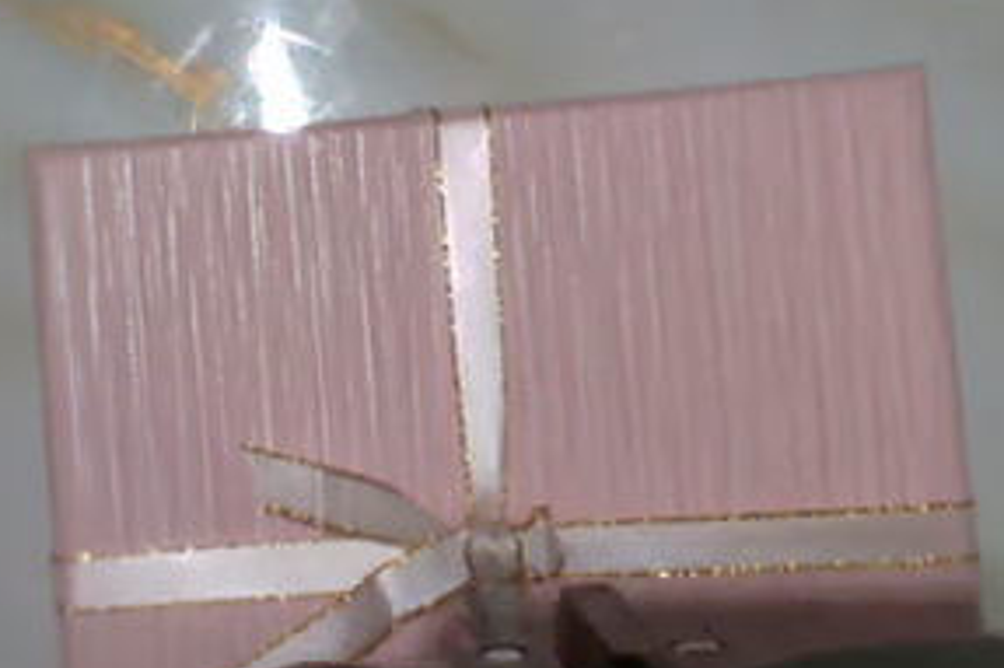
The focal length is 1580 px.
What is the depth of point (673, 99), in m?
0.260
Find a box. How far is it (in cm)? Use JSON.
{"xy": [606, 295], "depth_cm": 26.1}
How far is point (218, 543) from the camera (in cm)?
26.3
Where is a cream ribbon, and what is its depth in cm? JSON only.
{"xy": [397, 564], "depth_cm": 25.9}
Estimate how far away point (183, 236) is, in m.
0.267
